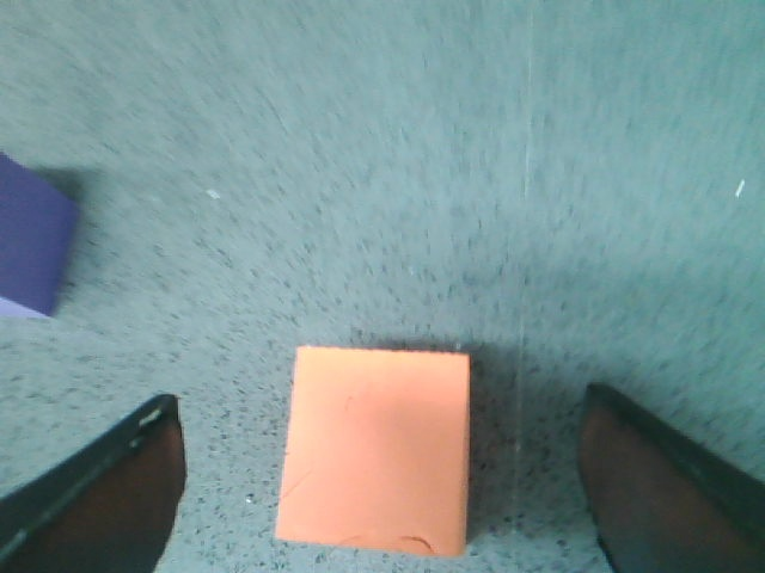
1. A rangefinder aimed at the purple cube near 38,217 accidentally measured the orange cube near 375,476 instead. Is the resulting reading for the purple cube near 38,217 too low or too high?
too low
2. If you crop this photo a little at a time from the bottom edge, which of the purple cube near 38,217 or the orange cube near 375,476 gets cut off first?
the orange cube
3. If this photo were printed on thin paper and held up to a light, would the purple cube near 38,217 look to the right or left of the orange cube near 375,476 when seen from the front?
left
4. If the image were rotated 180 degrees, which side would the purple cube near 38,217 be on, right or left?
right
